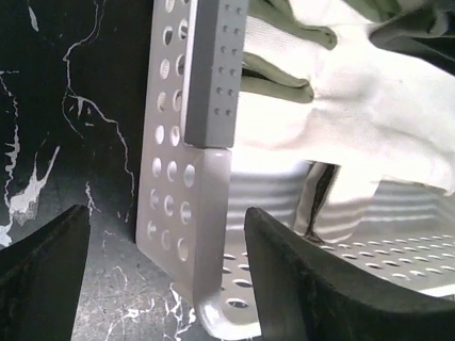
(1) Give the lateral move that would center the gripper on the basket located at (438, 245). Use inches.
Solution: It comes to 7.4 in right.
